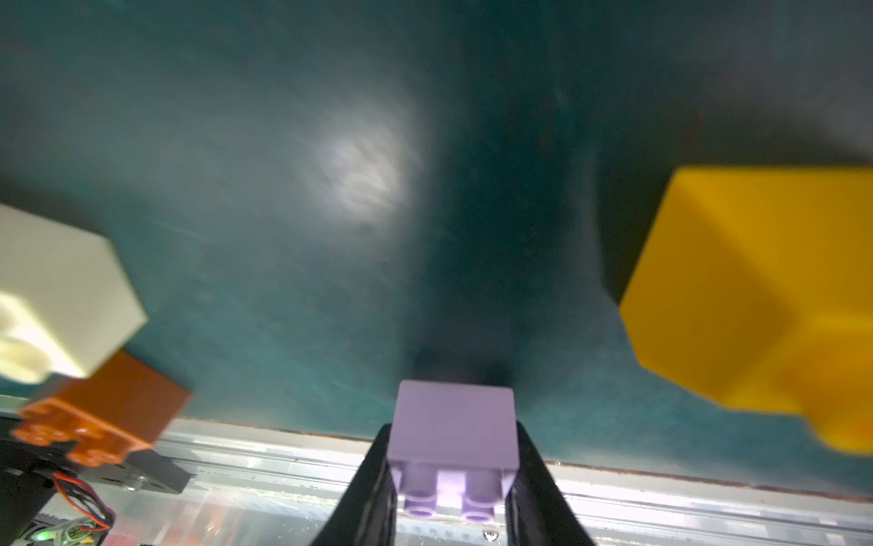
### Quick one: lateral offset from the jaws to the lilac brick at (453, 420)?
Right: 0.2 centimeters.

### depth of the lilac brick at (453, 420)
(a) 13.6 centimeters
(b) 7.9 centimeters
(b)

